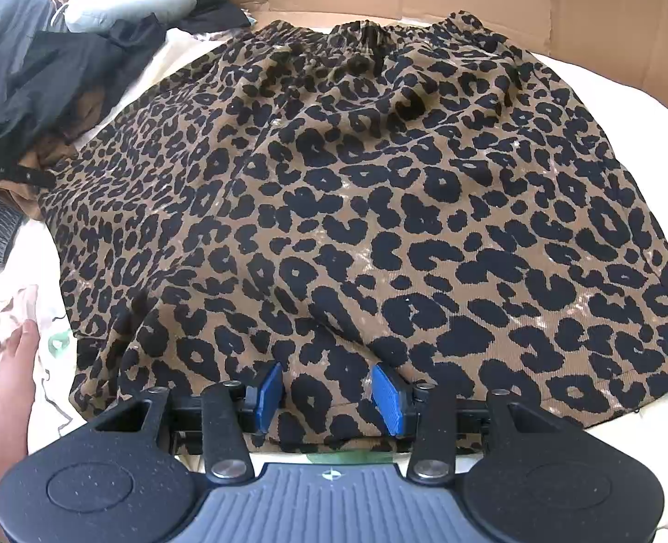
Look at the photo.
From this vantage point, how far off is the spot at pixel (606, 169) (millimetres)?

Approx. 191 mm

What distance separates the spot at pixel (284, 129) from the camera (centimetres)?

Approx. 25.9 cm

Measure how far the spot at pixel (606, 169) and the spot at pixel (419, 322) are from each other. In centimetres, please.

Approx. 19.1 cm

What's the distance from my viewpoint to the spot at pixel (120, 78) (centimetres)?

Approx. 46.3 cm

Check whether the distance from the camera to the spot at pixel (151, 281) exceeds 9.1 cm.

Yes

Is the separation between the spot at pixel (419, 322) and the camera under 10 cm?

No

